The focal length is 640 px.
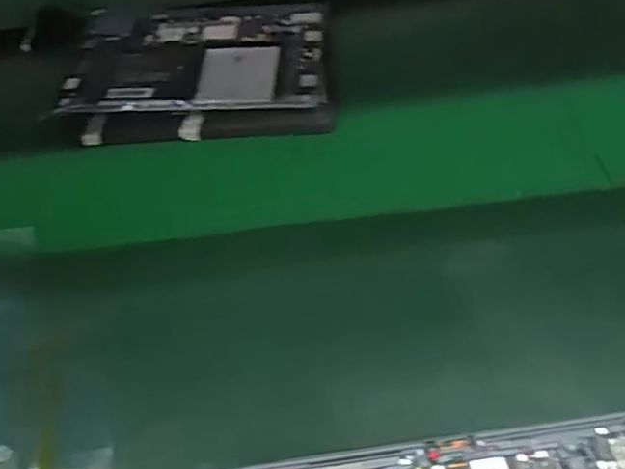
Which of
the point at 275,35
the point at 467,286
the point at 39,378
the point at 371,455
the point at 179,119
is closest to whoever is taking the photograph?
the point at 371,455

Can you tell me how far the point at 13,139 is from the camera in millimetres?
673

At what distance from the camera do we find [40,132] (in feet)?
2.269

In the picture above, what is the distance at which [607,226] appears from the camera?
1.490 feet

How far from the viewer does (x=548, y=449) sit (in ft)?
1.207

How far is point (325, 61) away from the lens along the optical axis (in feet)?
2.002

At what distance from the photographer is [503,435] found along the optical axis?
1.221ft

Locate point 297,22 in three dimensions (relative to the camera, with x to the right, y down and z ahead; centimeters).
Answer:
(-1.6, -21.8, 65.2)

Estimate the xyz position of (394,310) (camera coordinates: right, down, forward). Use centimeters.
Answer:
(5.6, 5.2, 45.2)

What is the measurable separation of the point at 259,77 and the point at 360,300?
0.249 m

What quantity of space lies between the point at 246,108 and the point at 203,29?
5.49 inches

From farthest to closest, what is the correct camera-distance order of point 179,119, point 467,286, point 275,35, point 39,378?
point 275,35
point 179,119
point 467,286
point 39,378

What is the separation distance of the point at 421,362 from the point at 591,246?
0.141m

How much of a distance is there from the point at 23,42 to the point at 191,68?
0.206 m

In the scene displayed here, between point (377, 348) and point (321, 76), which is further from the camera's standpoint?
point (321, 76)

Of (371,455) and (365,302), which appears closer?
(371,455)

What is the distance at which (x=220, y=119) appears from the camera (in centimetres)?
56.4

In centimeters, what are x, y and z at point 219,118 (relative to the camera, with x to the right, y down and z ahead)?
(-8.4, -10.4, 56.5)

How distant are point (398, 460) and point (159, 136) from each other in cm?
34.4

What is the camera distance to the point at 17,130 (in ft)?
2.213

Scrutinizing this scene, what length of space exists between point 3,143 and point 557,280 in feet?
1.836

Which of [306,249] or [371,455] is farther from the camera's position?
[306,249]

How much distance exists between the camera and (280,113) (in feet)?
1.853
